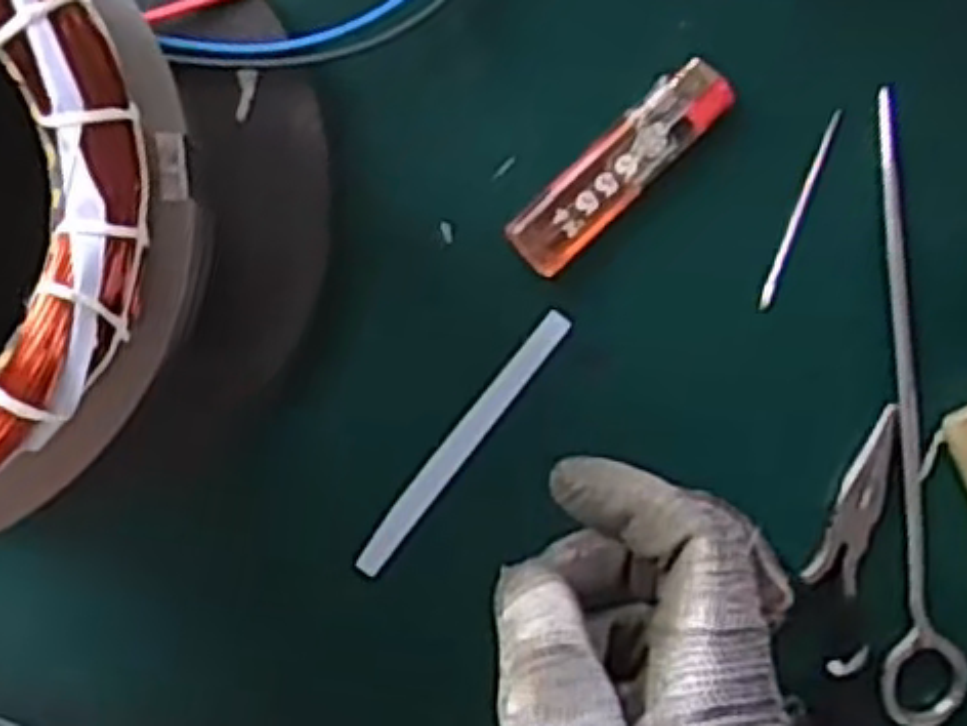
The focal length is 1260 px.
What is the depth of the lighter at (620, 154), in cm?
42.3
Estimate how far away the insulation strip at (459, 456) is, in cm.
43.3
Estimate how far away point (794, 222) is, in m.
0.432
